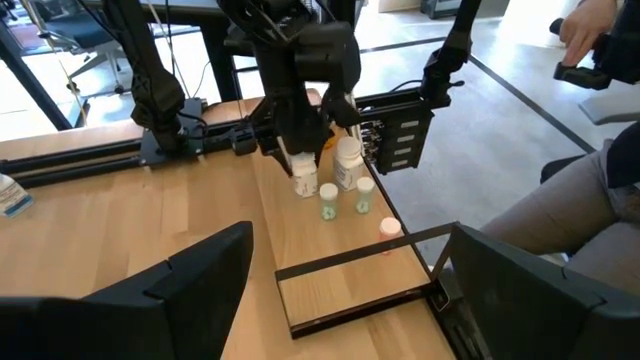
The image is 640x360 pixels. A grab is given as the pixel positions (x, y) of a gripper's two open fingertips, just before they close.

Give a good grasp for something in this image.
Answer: [[313, 203], [343, 203]]

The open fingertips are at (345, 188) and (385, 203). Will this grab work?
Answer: Yes

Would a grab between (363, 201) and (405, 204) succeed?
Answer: No

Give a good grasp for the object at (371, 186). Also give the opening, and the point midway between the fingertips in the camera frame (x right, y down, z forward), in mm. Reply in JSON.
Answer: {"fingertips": [[349, 195], [379, 198]], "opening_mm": 47, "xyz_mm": [64, 21, 500]}

